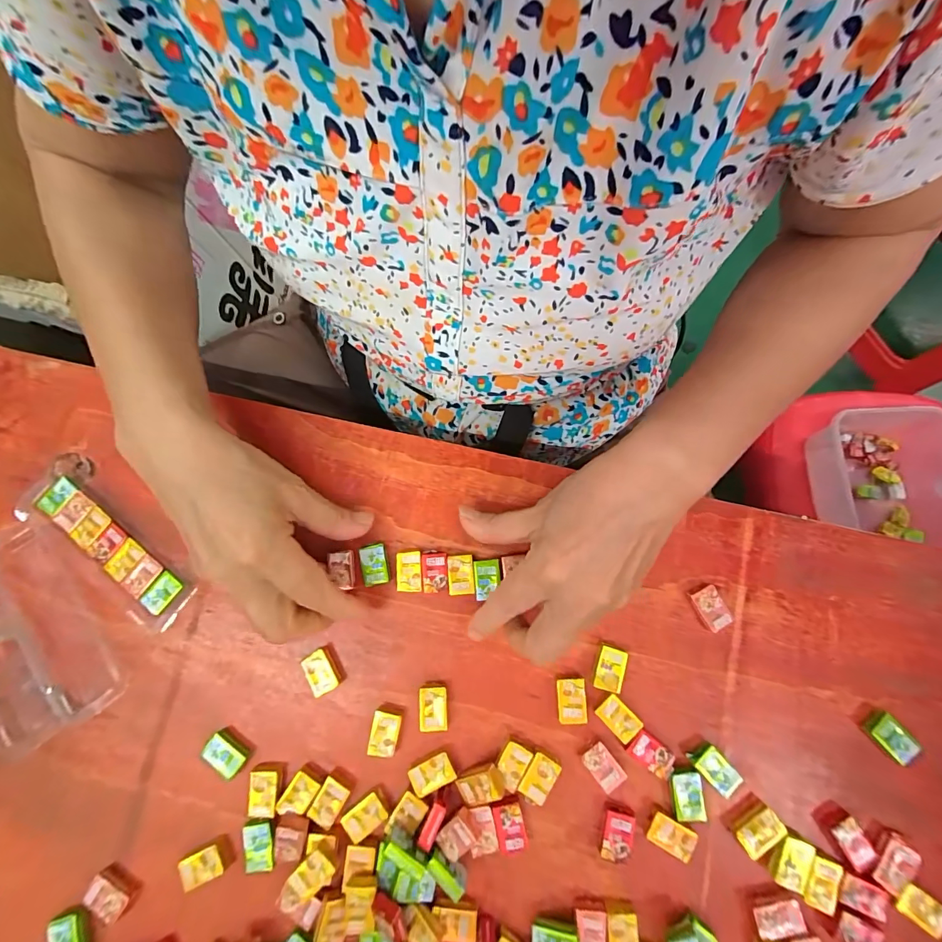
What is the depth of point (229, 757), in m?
0.25
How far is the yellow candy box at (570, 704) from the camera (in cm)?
25.5
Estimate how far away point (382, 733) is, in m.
0.25
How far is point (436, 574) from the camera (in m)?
0.27
